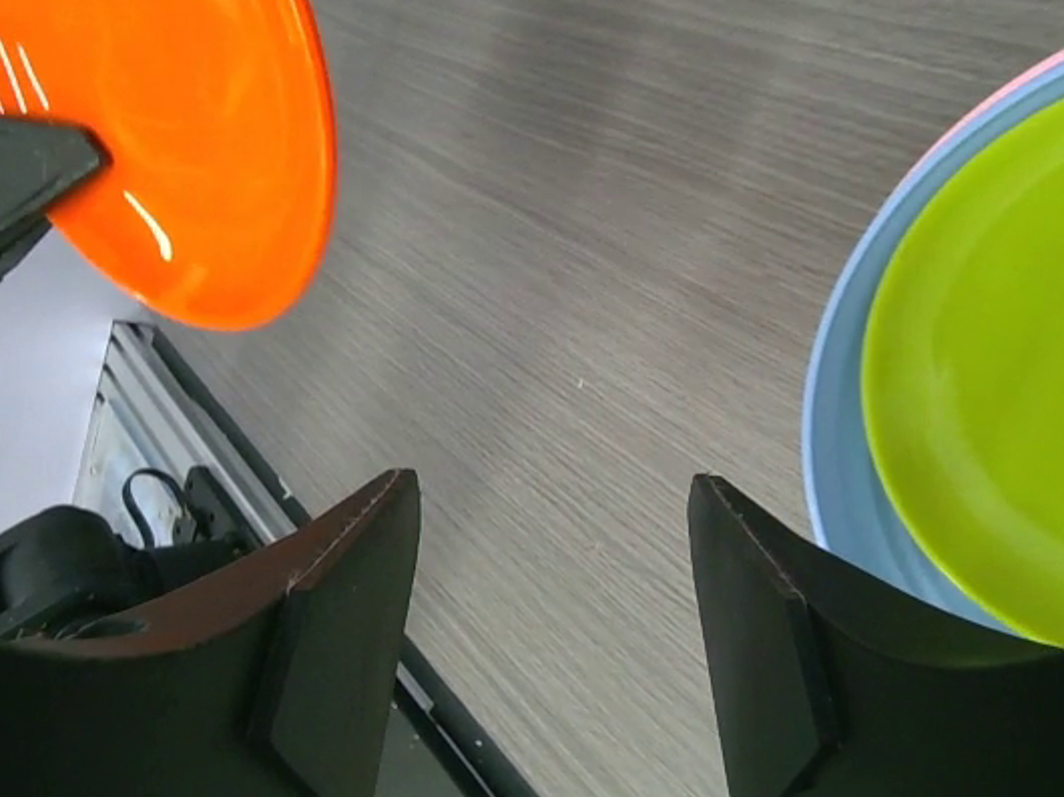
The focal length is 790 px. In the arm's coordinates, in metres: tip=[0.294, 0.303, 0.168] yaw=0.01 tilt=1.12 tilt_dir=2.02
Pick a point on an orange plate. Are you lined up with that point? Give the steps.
Orange plate: at (157, 33)
Going straight down, the gripper lands at: (806, 479)
Error right in the picture ~ -0.115 m
Error up in the picture ~ 0.119 m
Picture right, in the arm's axes = (cos(yaw), sin(yaw)) = (cos(0.01), sin(0.01)) = (1.000, 0.010)
Picture up, in the arm's axes = (-sin(yaw), cos(yaw)) = (-0.010, 1.000)
Move = error right * picture right + error up * picture up = -0.115 * (1.000, 0.010) + 0.119 * (-0.010, 1.000) = (-0.116, 0.118) m
Target = tip + move = (0.294, 0.303) + (-0.116, 0.118) = (0.178, 0.421) m
Length of the move = sqrt((-0.116)**2 + 0.118**2) = 0.165 m
Lined up (within 0.02 m)? 0.165 >= 0.02, so no
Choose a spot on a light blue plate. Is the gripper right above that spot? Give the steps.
Light blue plate: at (858, 526)
Going straight down, the gripper lands at: (806, 479)
Error right in the picture ~ 0.011 m
Error up in the picture ~ -0.014 m
Picture right, in the arm's axes = (cos(yaw), sin(yaw)) = (cos(0.01), sin(0.01)) = (1.000, 0.010)
Picture up, in the arm's axes = (-sin(yaw), cos(yaw)) = (-0.010, 1.000)
Move = error right * picture right + error up * picture up = 0.011 * (1.000, 0.010) + (-0.014) * (-0.010, 1.000) = (0.011, -0.014) m
Target = tip + move = (0.294, 0.303) + (0.011, -0.014) = (0.305, 0.289) m
Length of the move = sqrt(0.011**2 + (-0.014)**2) = 0.018 m
Lined up (within 0.02 m)? 0.018 < 0.02, so yes
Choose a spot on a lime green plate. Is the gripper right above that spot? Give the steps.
Lime green plate: at (1032, 374)
Going straight down, the gripper lands at: (806, 479)
Error right in the picture ~ 0.056 m
Error up in the picture ~ 0.030 m
Picture right, in the arm's axes = (cos(yaw), sin(yaw)) = (cos(0.01), sin(0.01)) = (1.000, 0.010)
Picture up, in the arm's axes = (-sin(yaw), cos(yaw)) = (-0.010, 1.000)
Move = error right * picture right + error up * picture up = 0.056 * (1.000, 0.010) + 0.030 * (-0.010, 1.000) = (0.056, 0.031) m
Target = tip + move = (0.294, 0.303) + (0.056, 0.031) = (0.350, 0.334) m
Length of the move = sqrt(0.056**2 + 0.031**2) = 0.064 m
Lined up (within 0.02 m)? 0.064 >= 0.02, so no
